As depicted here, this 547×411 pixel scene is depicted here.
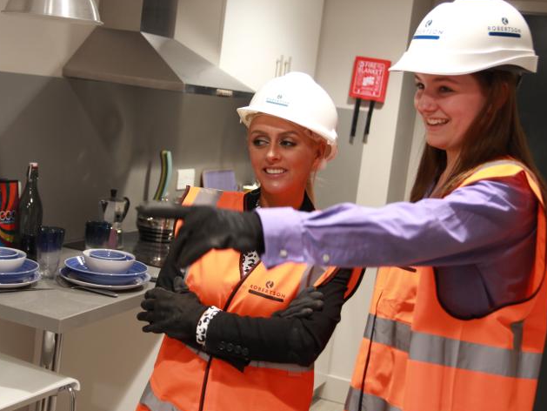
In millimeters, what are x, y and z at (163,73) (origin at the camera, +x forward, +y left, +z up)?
(2457, 360, 433)

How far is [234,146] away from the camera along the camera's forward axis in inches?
149

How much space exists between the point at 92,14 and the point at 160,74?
1.49 ft

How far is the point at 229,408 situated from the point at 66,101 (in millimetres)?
1397

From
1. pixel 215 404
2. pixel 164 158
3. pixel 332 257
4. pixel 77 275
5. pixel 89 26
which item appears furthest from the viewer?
pixel 164 158

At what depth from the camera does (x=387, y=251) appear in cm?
102

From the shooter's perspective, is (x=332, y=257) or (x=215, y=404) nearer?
(x=332, y=257)

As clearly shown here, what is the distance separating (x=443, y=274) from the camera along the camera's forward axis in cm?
125

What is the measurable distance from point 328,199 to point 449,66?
9.13ft

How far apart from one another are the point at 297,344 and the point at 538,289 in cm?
57

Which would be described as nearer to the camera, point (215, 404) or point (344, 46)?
point (215, 404)

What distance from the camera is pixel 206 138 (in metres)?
3.52

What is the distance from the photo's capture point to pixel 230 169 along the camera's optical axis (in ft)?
12.4

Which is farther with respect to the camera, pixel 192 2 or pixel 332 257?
pixel 192 2

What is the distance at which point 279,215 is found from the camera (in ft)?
3.33

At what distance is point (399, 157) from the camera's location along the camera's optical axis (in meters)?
4.08

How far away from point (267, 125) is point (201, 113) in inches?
65.8

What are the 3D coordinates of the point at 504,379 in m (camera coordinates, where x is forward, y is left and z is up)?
(1.29, -0.40, -0.30)

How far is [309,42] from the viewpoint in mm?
3841

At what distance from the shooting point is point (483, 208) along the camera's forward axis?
110cm

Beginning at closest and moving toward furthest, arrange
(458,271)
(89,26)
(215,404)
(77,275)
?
(458,271), (215,404), (77,275), (89,26)

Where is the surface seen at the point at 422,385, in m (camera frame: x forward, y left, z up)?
(1.31, -0.26, -0.31)

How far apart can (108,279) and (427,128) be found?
3.91 feet
